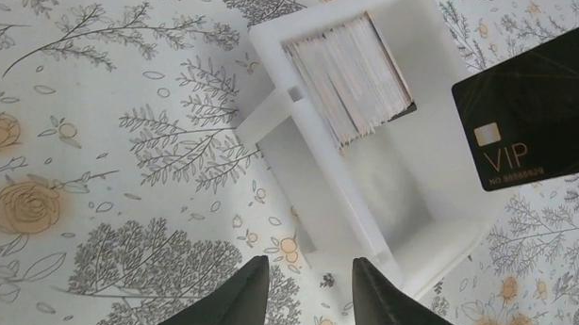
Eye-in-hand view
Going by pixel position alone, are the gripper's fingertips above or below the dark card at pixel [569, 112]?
below
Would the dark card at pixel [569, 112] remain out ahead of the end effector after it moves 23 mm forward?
yes
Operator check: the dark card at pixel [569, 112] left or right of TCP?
right
